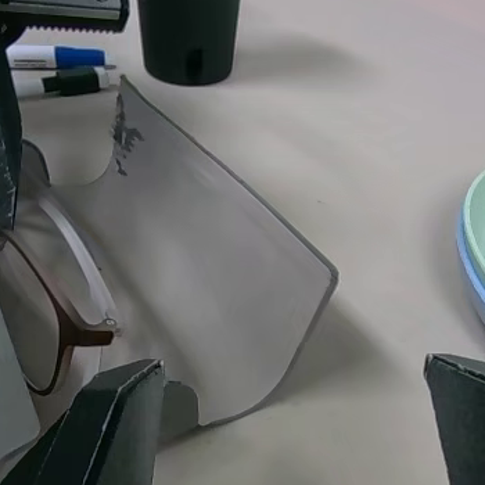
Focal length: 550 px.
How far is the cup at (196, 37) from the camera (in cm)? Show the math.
Physical size ≈ 5.0 cm
Edges: (142, 37), (234, 37)
Size in pixels = 234 - 142 = 92 px
Depth = focal length * physical size / size in pixels = 550 * 5.0 / 92 = 29.9 cm
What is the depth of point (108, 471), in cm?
6.8
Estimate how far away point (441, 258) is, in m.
0.206
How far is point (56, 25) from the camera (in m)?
0.188
